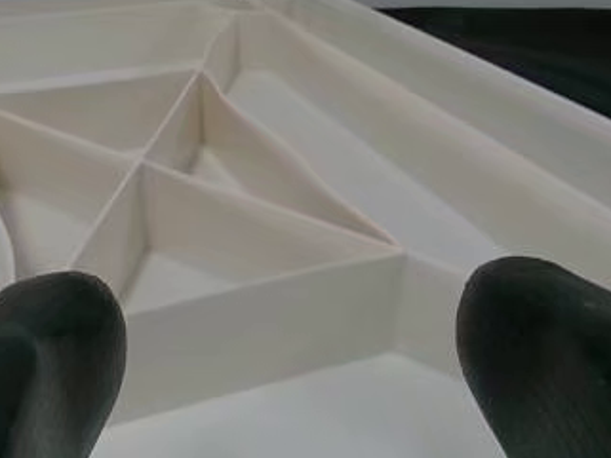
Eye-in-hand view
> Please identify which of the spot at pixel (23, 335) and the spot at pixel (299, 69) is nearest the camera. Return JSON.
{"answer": "spot at pixel (23, 335)"}
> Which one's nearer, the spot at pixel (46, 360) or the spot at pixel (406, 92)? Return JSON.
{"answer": "spot at pixel (46, 360)"}
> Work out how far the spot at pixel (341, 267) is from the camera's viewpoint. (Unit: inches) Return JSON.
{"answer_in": 8.6}
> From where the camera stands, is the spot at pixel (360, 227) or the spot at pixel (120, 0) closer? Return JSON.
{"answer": "spot at pixel (360, 227)"}
